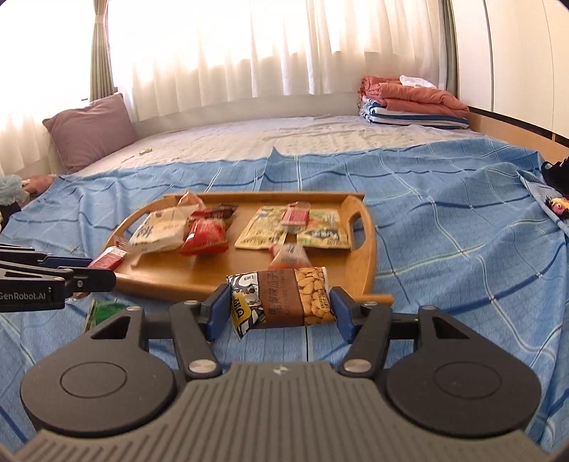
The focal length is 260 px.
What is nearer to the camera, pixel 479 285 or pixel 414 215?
pixel 479 285

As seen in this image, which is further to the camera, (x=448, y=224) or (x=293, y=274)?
(x=448, y=224)

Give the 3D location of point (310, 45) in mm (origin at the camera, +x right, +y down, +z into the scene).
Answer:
(167, -1053, 1276)

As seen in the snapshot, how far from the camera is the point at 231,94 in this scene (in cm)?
148.8

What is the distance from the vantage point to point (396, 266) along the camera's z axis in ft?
0.968

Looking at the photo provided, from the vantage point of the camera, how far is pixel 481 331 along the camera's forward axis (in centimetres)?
18.6

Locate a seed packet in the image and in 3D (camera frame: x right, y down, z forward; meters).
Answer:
[285,302], at (0.001, 0.038, 0.129)

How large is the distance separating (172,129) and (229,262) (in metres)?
1.637

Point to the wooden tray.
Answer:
[366, 249]

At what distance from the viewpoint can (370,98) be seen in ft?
4.187

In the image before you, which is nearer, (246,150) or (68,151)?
(246,150)

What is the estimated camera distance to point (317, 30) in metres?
1.232

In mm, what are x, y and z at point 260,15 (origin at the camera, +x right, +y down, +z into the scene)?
(-126, -1250, 1197)

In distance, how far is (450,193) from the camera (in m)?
0.392

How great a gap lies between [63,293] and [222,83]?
5.438 feet

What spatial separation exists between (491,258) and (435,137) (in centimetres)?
84.1

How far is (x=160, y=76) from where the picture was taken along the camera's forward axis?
56.14 inches

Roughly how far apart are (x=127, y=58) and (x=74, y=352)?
6.774 feet

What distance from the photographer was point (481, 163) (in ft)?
1.914
